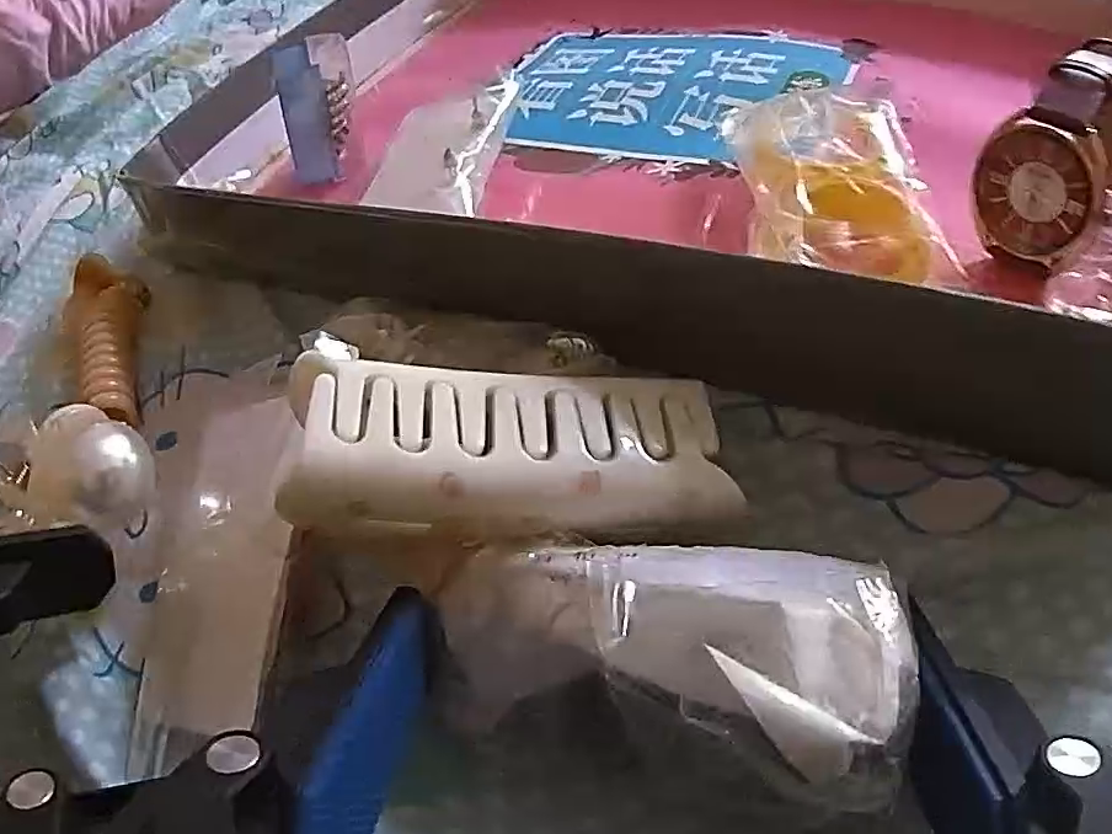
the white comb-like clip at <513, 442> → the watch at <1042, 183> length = 129 mm
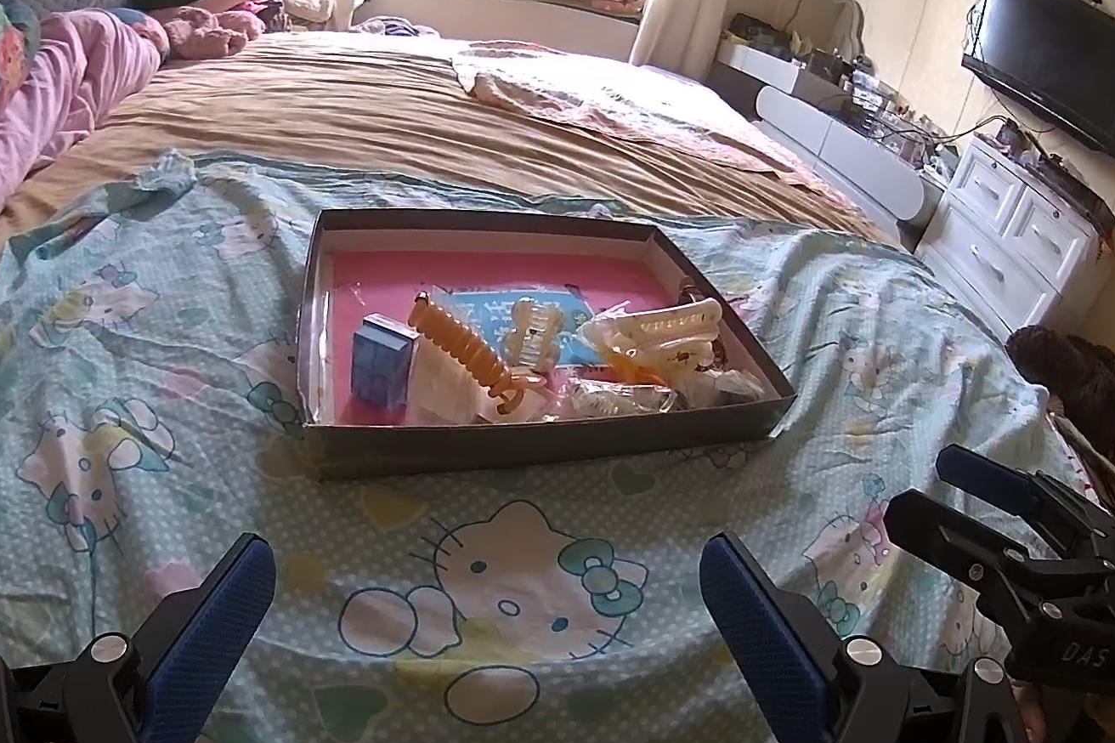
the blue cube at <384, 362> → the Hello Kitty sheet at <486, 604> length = 131 mm
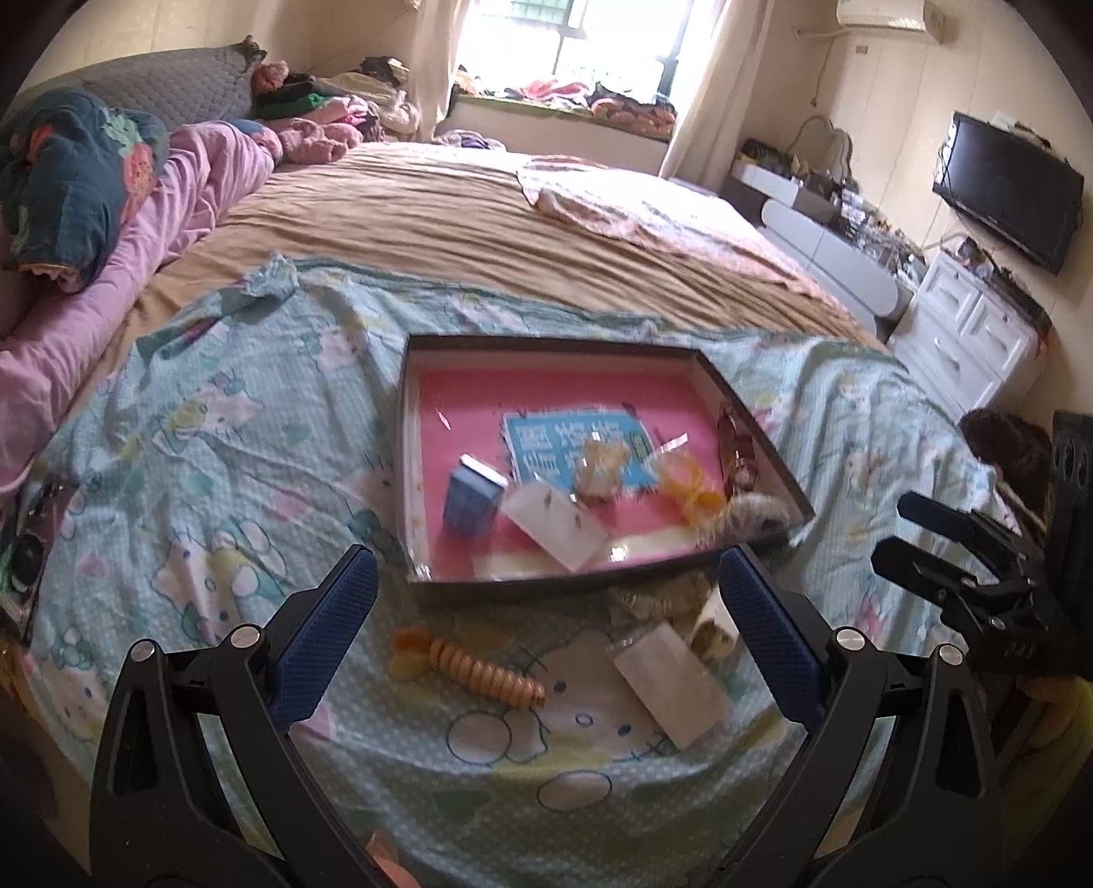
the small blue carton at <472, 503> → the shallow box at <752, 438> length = 264 mm
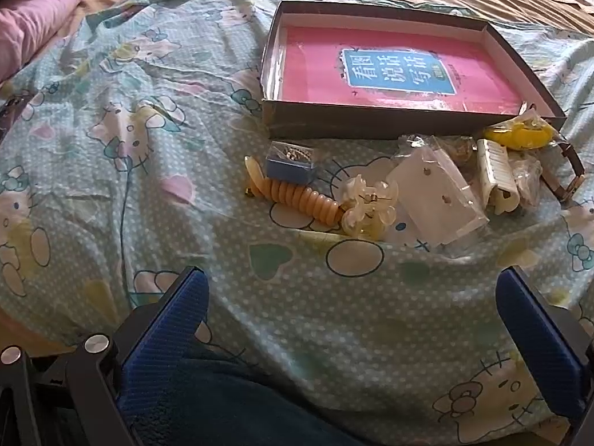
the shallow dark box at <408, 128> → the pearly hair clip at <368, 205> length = 98 mm
